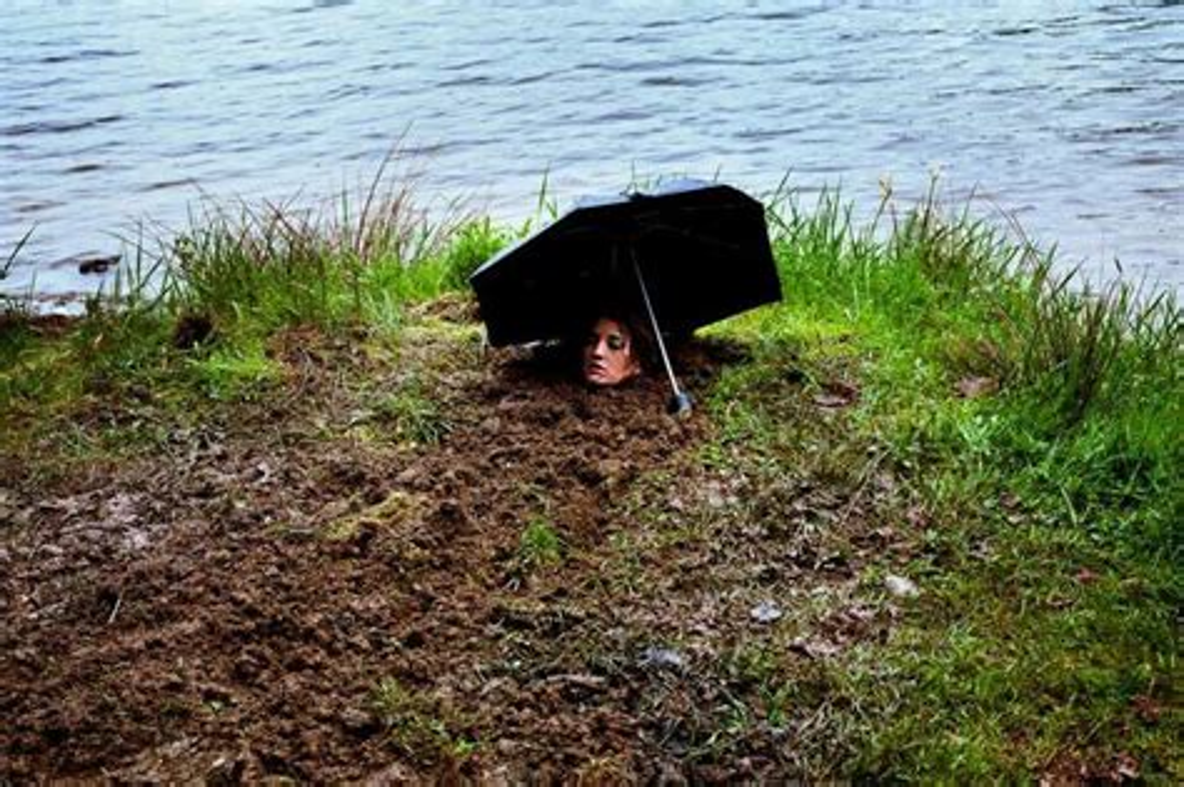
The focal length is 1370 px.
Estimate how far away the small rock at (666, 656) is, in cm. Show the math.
Edges: (642, 656), (686, 660)
Real size ≈ 8.2 cm
Size in the image = sqrt((686 - 642)^2 + (660 - 656)^2) = 44 px
Distance from the camera = focal length * real size / size in the image = 1370 * 8.2 / 44 = 255.3 cm
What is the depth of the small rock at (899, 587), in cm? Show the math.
Edges: (884, 583), (920, 590)
Real size ≈ 7.3 cm
Size in the image = sqrt((920 - 884)^2 + (590 - 583)^2) = 37 px
Distance from the camera = focal length * real size / size in the image = 1370 * 7.3 / 37 = 270.3 cm
